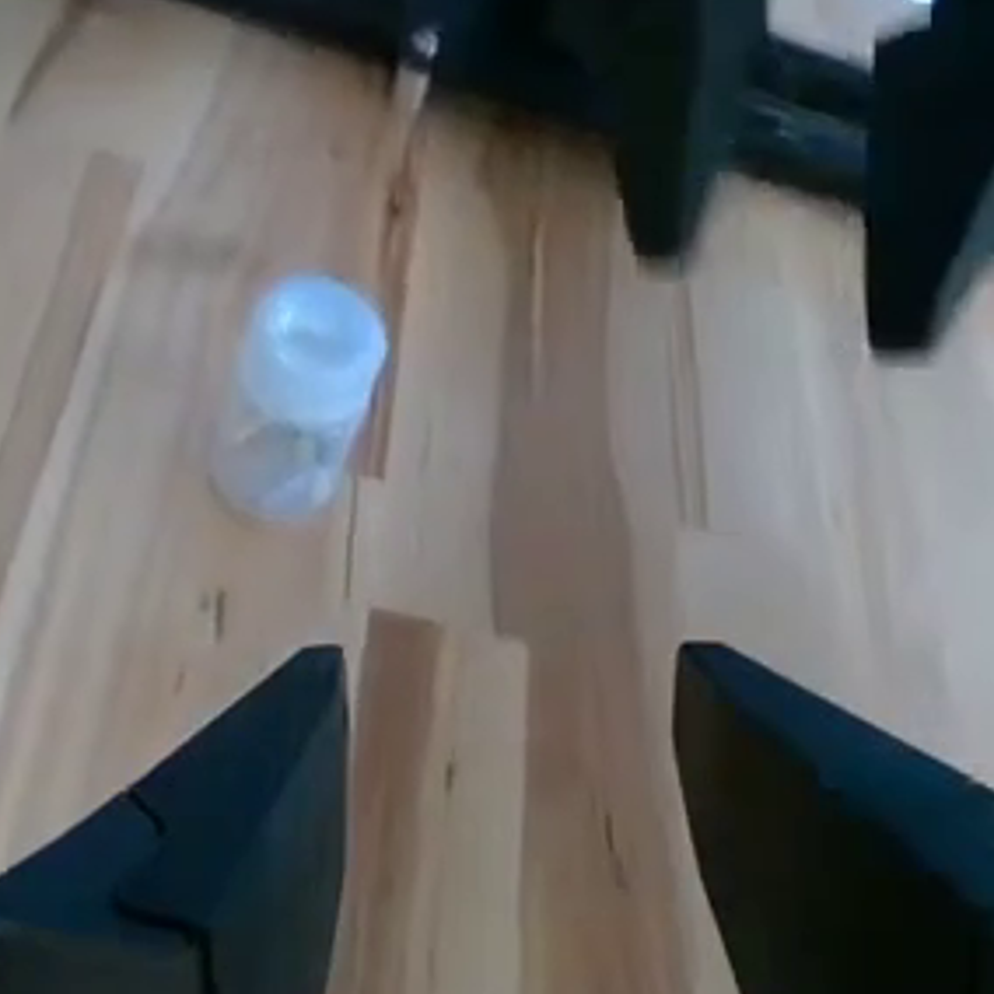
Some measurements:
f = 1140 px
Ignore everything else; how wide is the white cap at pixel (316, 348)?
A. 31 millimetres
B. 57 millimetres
A
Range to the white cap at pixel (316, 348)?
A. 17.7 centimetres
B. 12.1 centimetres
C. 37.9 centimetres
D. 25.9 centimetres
D
